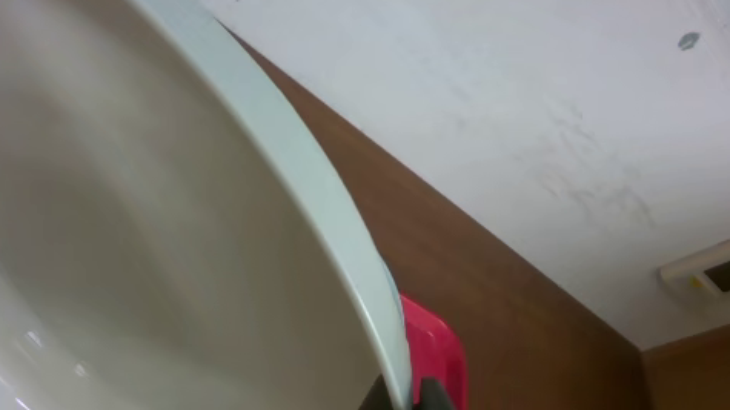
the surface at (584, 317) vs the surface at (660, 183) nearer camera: The surface at (660, 183)
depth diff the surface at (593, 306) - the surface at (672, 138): 24.9 centimetres
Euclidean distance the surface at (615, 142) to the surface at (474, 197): 19.1 centimetres
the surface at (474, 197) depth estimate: 67.5 centimetres
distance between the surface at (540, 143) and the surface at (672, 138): 15.4 centimetres
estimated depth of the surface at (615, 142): 57.8 centimetres
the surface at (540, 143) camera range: 59.7 centimetres
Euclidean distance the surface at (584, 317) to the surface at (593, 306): 2.8 centimetres
